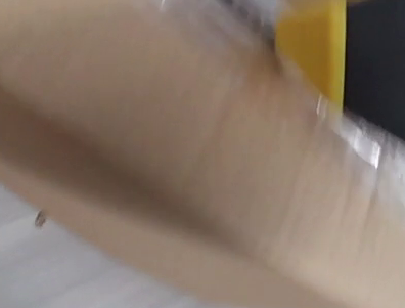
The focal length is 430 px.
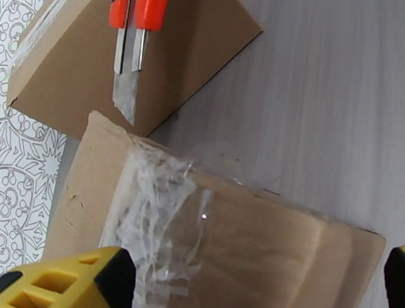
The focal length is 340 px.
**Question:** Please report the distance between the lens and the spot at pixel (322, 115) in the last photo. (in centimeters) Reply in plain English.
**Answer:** The estimated depth of the spot at pixel (322, 115) in the last photo from the camera is 26.4 centimeters.

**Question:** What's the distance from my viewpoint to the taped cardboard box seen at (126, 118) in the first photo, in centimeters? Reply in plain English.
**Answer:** The estimated depth of the taped cardboard box seen at (126, 118) in the first photo from the camera is 11.6 centimeters.

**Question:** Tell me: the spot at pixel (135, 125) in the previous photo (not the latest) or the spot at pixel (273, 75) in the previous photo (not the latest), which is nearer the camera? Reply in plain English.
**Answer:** The nearer to the camera, of the spot at pixel (135, 125) in the previous photo (not the latest) and the spot at pixel (273, 75) in the previous photo (not the latest), is the spot at pixel (135, 125) in the previous photo (not the latest).

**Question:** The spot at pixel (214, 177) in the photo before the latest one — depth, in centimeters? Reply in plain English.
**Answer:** The range from the camera to the spot at pixel (214, 177) in the photo before the latest one is 12.7 centimeters.

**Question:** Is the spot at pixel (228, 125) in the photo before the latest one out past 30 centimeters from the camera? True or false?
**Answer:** false

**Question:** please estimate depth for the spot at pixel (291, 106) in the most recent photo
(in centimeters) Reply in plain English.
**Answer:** Seen from the camera, the spot at pixel (291, 106) in the most recent photo lies at a depth of 28.4 centimeters.

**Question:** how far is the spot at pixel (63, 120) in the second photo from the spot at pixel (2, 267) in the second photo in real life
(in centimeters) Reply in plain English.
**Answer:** The straight-line distance between the spot at pixel (2, 267) in the second photo and the spot at pixel (63, 120) in the second photo is 32.0 centimeters.

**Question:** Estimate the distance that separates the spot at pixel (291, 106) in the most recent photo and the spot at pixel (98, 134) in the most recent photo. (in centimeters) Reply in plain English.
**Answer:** As the crow flies, the spot at pixel (291, 106) in the most recent photo to the spot at pixel (98, 134) in the most recent photo is 18.2 centimeters.

